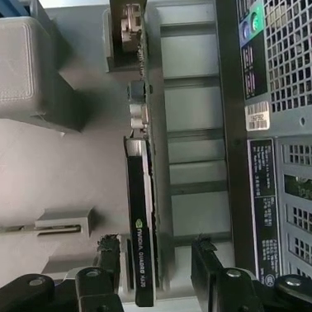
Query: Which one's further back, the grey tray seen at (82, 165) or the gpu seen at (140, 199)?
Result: Looks like the grey tray.
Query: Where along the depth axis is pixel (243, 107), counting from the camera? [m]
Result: Somewhere near 0.231 meters.
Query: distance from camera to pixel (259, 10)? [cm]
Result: That's 19.5 centimeters.
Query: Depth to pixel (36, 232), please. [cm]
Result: About 20.9 centimeters.
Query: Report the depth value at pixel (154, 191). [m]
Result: The camera is 0.165 meters from pixel (154, 191).
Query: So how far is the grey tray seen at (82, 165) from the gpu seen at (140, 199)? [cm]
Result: It comes to 8.6 centimeters.
